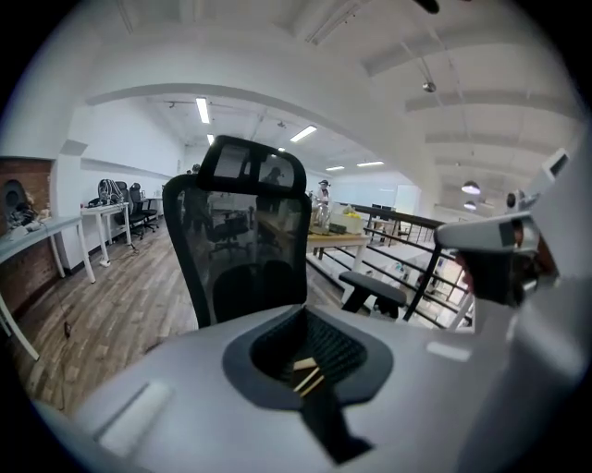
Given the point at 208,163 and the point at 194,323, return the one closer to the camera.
The point at 208,163 is nearer the lens.

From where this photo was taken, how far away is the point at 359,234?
It's roughly 47.6 inches from the lens.

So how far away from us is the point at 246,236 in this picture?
The depth is 17.1 inches.

